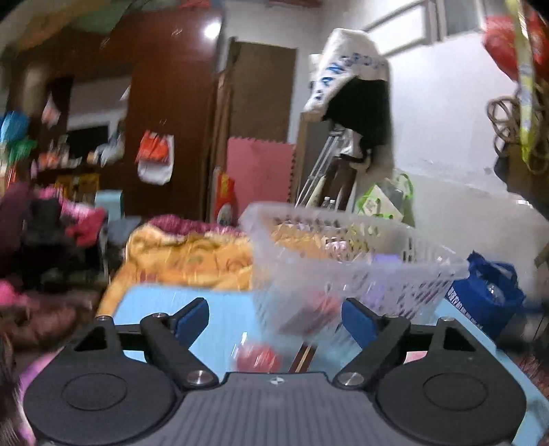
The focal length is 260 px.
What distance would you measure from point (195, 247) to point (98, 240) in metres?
0.417

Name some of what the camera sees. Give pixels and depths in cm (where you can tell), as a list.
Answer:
- blue bag (487, 292): 54.1 cm
- tall dark brown wardrobe (165, 103): 192.1 cm
- clear plastic basket (347, 254)
- orange blanket (185, 257): 95.5 cm
- pink foam mat (261, 168): 274.2 cm
- light blue worktop (220, 319): 30.5 cm

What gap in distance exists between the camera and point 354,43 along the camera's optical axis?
102.1cm

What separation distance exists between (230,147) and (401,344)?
2.778m

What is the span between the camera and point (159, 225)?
116.8cm

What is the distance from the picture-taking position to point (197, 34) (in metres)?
1.696

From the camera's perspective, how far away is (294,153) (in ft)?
9.276

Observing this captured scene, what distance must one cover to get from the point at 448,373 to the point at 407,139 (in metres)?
1.324

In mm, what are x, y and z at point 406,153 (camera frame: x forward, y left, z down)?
(1095, -654, -446)

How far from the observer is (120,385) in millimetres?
47

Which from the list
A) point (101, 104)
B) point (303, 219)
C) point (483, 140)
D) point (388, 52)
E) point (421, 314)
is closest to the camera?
point (421, 314)

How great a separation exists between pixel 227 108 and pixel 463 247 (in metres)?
2.488

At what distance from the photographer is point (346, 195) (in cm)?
163.2

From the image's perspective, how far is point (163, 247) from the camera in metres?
1.040

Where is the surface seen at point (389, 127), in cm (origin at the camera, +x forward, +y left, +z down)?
(121.4, -63.5, -64.2)

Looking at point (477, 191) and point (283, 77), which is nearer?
point (477, 191)

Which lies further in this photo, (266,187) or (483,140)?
(266,187)

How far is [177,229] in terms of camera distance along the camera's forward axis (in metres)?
1.149
